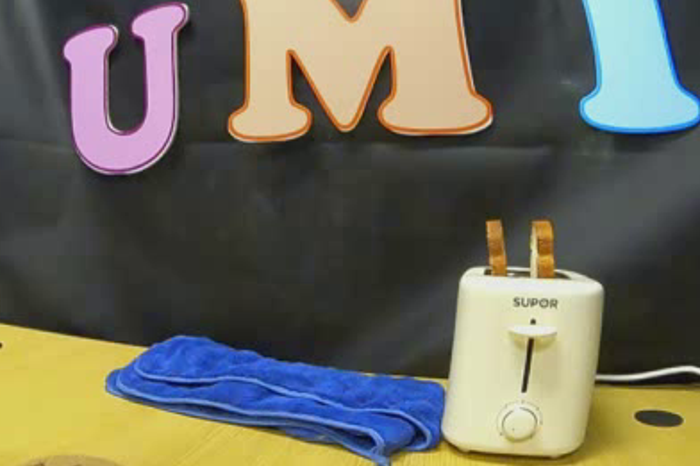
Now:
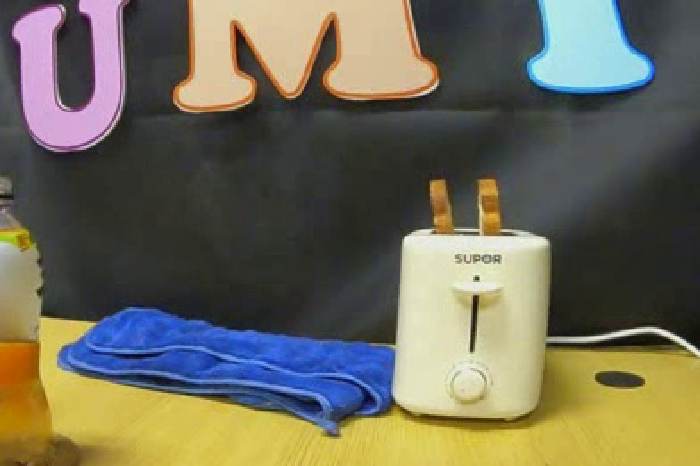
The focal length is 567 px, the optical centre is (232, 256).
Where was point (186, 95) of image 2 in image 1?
[241, 124]
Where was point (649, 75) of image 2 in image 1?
[697, 116]
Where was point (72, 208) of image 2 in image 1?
[121, 232]
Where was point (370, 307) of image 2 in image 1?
[419, 341]
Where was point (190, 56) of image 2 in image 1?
[245, 84]
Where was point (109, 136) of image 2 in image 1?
[160, 161]
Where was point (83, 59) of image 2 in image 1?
[135, 82]
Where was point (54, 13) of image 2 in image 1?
[106, 34]
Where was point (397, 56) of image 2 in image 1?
[452, 91]
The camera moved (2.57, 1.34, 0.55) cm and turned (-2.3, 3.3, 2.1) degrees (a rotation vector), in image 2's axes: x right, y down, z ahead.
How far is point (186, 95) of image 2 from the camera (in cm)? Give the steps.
In image 1: (241, 124)
Lens distortion: too large to triangulate
Depth ≈ 83.6 cm
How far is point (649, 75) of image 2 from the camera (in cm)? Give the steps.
In image 1: (697, 116)
Lens distortion: too large to triangulate
Depth ≈ 54.4 cm
